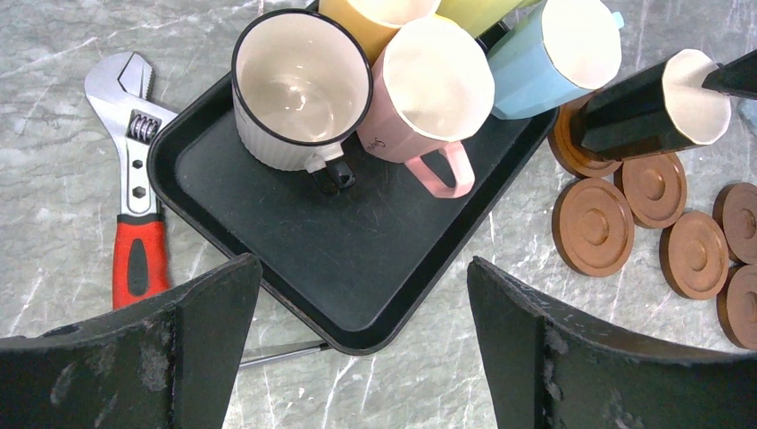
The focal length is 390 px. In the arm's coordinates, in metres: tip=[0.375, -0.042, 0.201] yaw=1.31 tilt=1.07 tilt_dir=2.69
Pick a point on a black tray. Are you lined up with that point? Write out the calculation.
Black tray: pixel (355, 249)
Going straight down, the gripper lands at: (297, 269)
Error right in the image ≈ 0.050 m
Error up in the image ≈ 0.018 m
Image right, in the arm's axes = (cos(yaw), sin(yaw)) = (cos(1.31), sin(1.31)) = (0.258, 0.966)
Image up, in the arm's axes = (-sin(yaw), cos(yaw)) = (-0.966, 0.258)
Move = error right · image right + error up · image up = 0.050 · (0.258, 0.966) + 0.018 · (-0.966, 0.258) = (-0.004, 0.053) m
Target = tip + move = (0.375, -0.042) + (-0.004, 0.053) = (0.371, 0.011) m
Length of the move = √((-0.004)² + 0.053²) = 0.053 m
Lined up (within 0.02 m)? 0.053 ≥ 0.02, so no
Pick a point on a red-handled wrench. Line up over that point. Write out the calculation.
Red-handled wrench: pixel (119, 79)
Going straight down, the gripper lands at: (297, 269)
Error right in the image ≈ -0.138 m
Error up in the image ≈ 0.135 m
Image right, in the arm's axes = (cos(yaw), sin(yaw)) = (cos(1.31), sin(1.31)) = (0.258, 0.966)
Image up, in the arm's axes = (-sin(yaw), cos(yaw)) = (-0.966, 0.258)
Move = error right · image right + error up · image up = -0.138 · (0.258, 0.966) + 0.135 · (-0.966, 0.258) = (-0.166, -0.098) m
Target = tip + move = (0.375, -0.042) + (-0.166, -0.098) = (0.209, -0.140) m
Length of the move = √((-0.166)² + (-0.098)²) = 0.193 m
Lined up before the move (within 0.02 m)? 0.193 ≥ 0.02, so no
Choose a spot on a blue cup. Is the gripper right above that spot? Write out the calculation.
Blue cup: pixel (555, 58)
Going straight down, the gripper lands at: (297, 269)
Error right in the image ≈ 0.170 m
Error up in the image ≈ 0.159 m
Image right, in the arm's axes = (cos(yaw), sin(yaw)) = (cos(1.31), sin(1.31)) = (0.258, 0.966)
Image up, in the arm's axes = (-sin(yaw), cos(yaw)) = (-0.966, 0.258)
Move = error right · image right + error up · image up = 0.170 · (0.258, 0.966) + 0.159 · (-0.966, 0.258) = (-0.110, 0.205) m
Target = tip + move = (0.375, -0.042) + (-0.110, 0.205) = (0.265, 0.163) m
Length of the move = √((-0.110)² + 0.205²) = 0.233 m
Lined up (within 0.02 m)? 0.233 ≥ 0.02, so no
